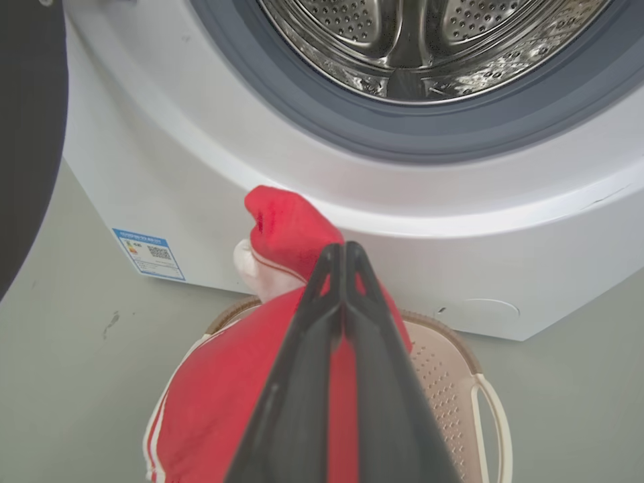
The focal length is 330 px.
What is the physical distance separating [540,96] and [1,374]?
0.691 metres

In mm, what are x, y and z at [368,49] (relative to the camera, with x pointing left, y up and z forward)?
(-83, 343, 577)

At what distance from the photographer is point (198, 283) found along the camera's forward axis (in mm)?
510

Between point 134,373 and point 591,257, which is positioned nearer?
point 591,257

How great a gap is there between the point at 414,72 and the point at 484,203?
37.1 centimetres

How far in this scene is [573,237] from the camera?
0.297 metres

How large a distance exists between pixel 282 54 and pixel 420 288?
0.305 meters

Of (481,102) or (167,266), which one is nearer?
(481,102)

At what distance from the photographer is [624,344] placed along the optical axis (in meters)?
0.528

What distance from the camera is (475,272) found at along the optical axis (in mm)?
369

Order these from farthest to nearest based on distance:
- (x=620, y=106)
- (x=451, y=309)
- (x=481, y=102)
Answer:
(x=451, y=309) → (x=481, y=102) → (x=620, y=106)

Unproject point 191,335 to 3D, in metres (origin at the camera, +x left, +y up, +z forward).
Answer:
(0.184, -0.133, 0.490)

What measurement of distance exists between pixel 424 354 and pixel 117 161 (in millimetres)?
393

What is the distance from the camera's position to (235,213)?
361 millimetres

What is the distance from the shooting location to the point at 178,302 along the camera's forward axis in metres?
0.518

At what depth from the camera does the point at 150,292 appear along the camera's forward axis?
1.721ft

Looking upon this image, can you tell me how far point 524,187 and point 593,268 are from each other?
0.140m

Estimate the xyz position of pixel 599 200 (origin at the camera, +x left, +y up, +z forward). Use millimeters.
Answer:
(-238, 35, 262)

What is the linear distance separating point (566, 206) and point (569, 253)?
69 millimetres

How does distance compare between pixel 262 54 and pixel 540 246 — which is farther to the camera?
pixel 540 246

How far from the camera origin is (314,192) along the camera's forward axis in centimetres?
34.0

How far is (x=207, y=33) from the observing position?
23.6 cm

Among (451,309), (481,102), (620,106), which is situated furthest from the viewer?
(451,309)
